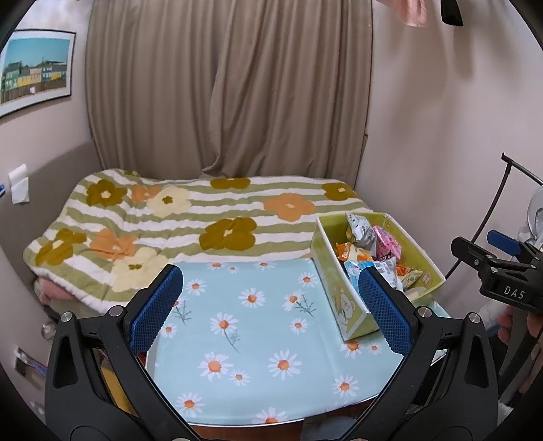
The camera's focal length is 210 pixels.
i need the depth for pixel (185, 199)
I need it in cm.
127.1 cm.
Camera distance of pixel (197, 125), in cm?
142.1 cm.
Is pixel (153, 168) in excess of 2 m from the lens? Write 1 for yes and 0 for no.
0
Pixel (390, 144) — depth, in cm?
126.4 cm.
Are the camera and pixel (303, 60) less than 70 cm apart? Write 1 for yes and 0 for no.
0
